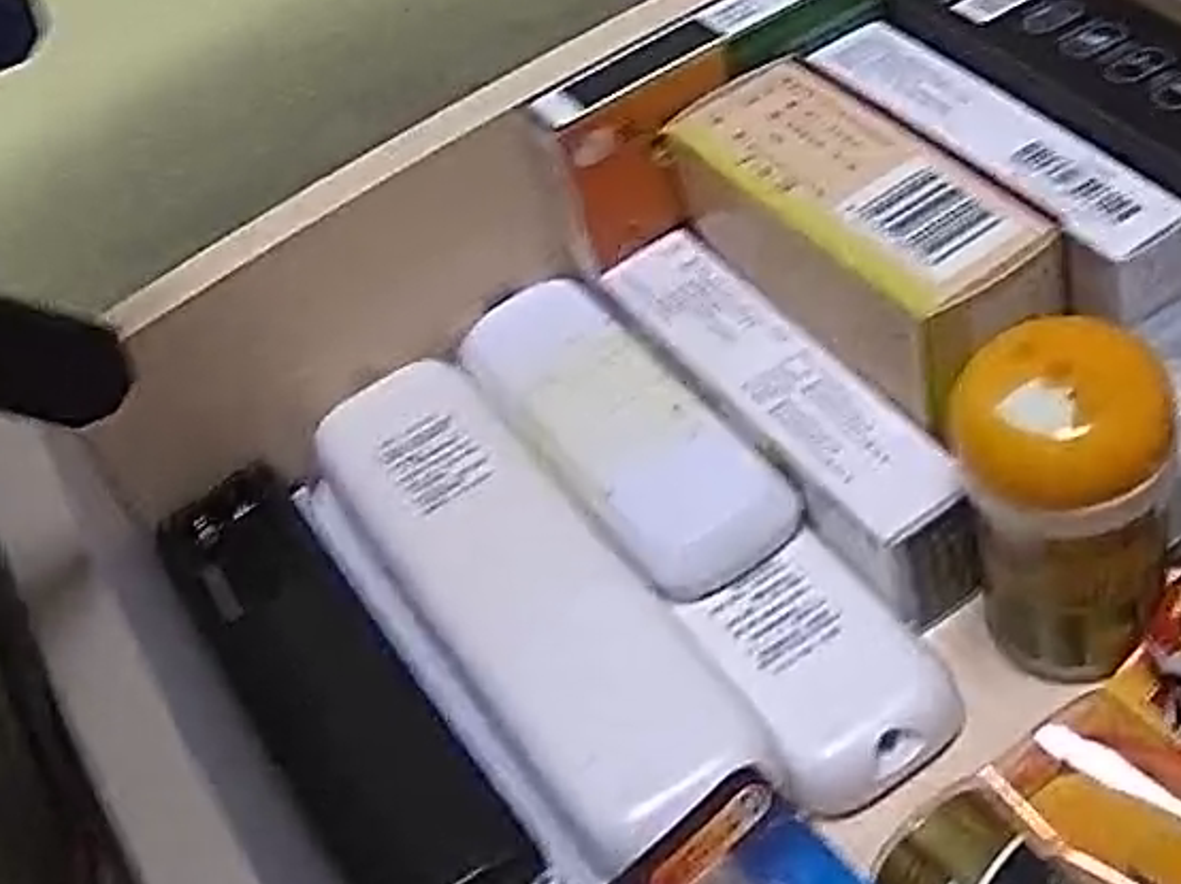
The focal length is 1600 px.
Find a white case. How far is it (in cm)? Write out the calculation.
Location: (591, 674)
Opposite edges: (450, 657), (608, 545)
Size in pixels = sqrt((608 - 450)**2 + (657 - 545)**2) = 194 px
True size ~ 4.4 cm
Distance = focal length * true size / size in pixels = 1600 * 4.4 / 194 = 36.3 cm
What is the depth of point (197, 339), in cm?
37.1
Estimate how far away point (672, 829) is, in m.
0.309
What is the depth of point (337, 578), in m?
0.375
